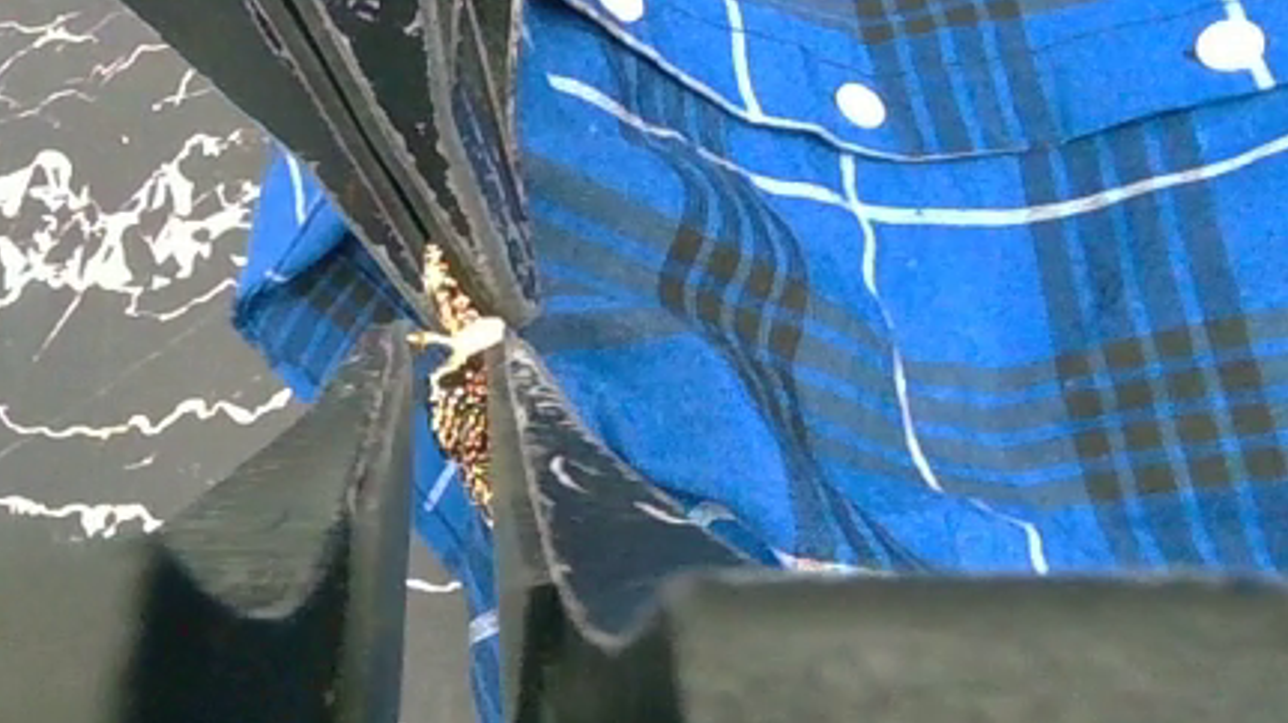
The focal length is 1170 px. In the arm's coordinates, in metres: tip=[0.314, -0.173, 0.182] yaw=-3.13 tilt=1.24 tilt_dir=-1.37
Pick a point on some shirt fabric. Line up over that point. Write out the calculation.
Shirt fabric: pixel (975, 150)
Where the gripper would land: (484, 380)
Gap right in the picture ≈ 0.051 m
Gap up in the picture ≈ 0.081 m
Picture right, in the arm's axes = (cos(yaw), sin(yaw)) = (cos(-3.13), sin(-3.13)) = (-1.000, -0.012)
Picture up, in the arm's axes = (-sin(yaw), cos(yaw)) = (0.012, -1.000)
Move = gap right × picture right + gap up × picture up = 0.051 × (-1.000, -0.012) + 0.081 × (0.012, -1.000) = (-0.050, -0.082) m
Goal = tip + move = (0.314, -0.173) + (-0.050, -0.082) = (0.264, -0.255) m
Length of the move = √((-0.050)² + (-0.082)²) = 0.096 m
Lined up to begin with (within 0.02 m)? 0.096 ≥ 0.02, so no
